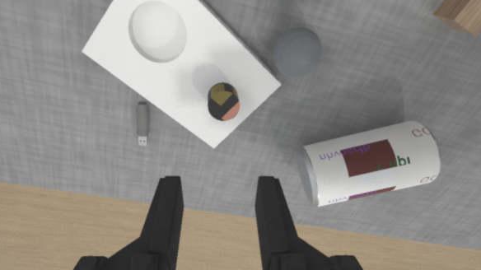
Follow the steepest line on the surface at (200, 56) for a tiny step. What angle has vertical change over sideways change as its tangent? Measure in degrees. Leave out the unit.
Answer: 0
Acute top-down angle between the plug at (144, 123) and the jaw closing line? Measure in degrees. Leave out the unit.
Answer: 82
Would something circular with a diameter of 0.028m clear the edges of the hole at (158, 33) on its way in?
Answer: Yes.
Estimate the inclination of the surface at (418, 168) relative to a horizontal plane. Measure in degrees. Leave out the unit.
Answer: 15
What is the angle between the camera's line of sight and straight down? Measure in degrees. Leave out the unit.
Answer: 31
